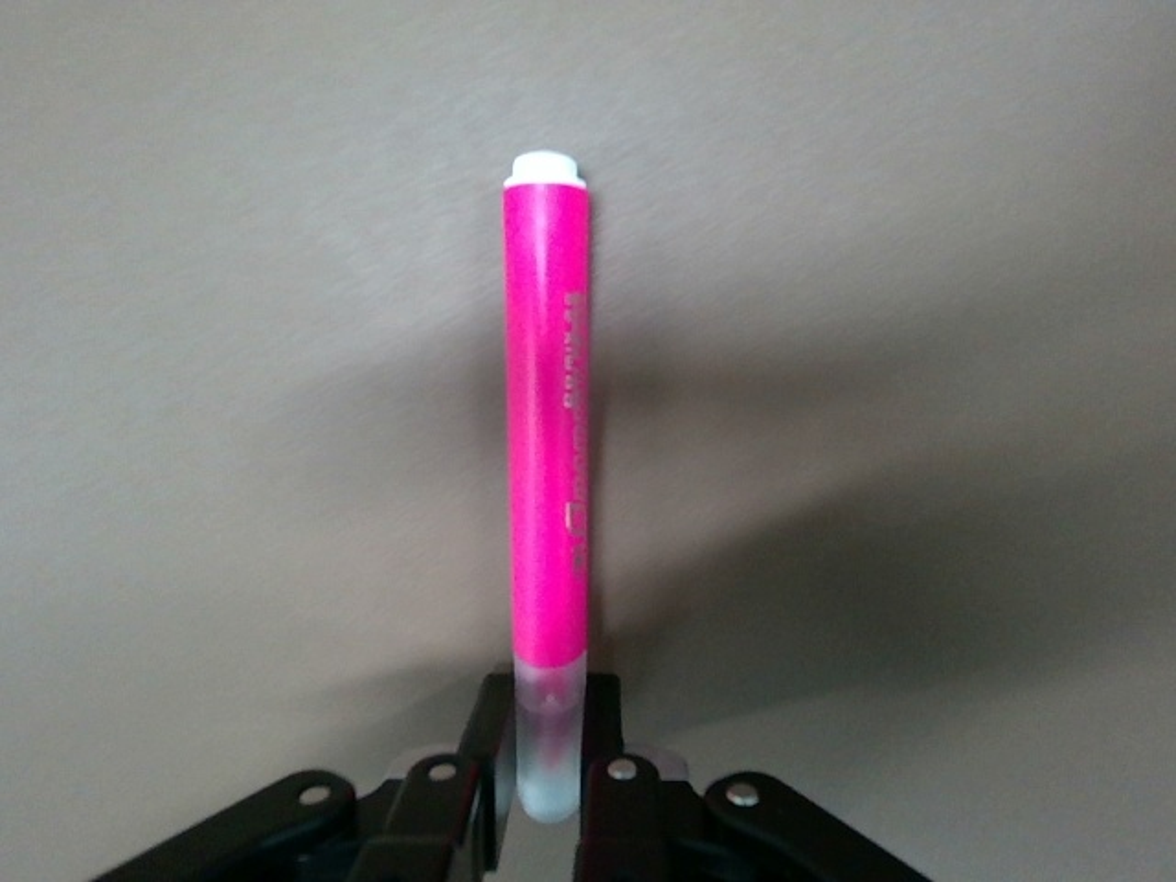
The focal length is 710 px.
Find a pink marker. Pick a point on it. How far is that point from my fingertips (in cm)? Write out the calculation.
Where the fingertips would meet: at (549, 718), depth ≈ 16.4 cm
Pink marker: at (544, 197), depth ≈ 11.6 cm
Ahead = object depth - fingertip depth = 11.6 - 16.4 = -4.8 cm
Right of the fingertips ≈ 0.2 cm
Down from the fingertips ≈ -10.3 cm
Distance = √(ahead² + right² + down²) = √((-4.8)² + 0.2² + (-10.3)²) = 11.4 cm
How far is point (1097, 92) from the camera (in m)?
0.123
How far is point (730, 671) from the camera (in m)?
0.153
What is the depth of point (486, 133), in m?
0.129
